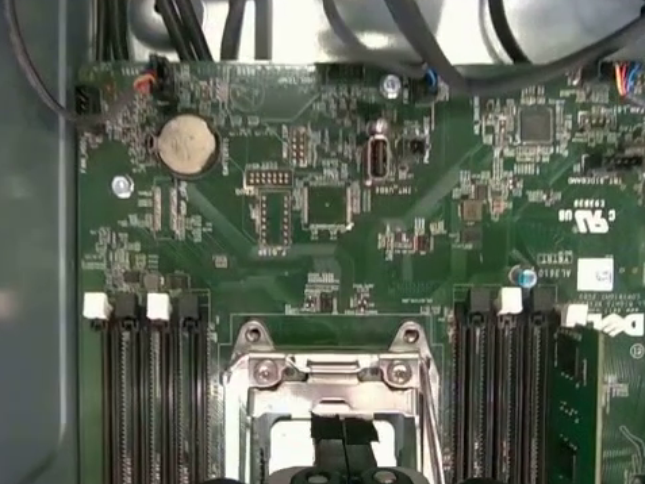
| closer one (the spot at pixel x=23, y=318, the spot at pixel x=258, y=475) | The spot at pixel x=23, y=318 |
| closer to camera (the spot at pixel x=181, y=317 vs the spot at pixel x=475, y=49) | The spot at pixel x=181, y=317 |
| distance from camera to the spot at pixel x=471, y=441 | 19 centimeters |
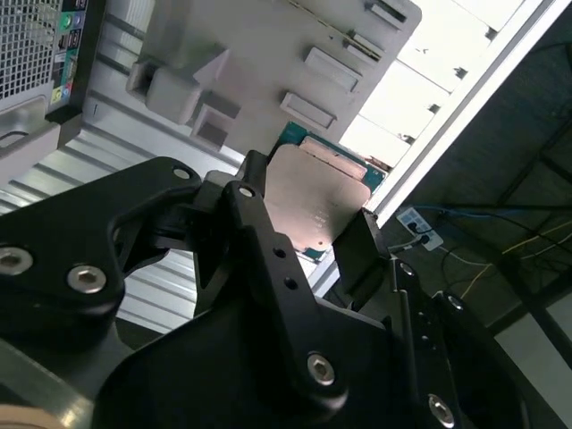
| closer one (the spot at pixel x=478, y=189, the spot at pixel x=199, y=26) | The spot at pixel x=199, y=26 |
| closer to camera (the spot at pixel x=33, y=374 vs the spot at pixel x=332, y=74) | The spot at pixel x=33, y=374 |
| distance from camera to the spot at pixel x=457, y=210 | 128 centimeters |
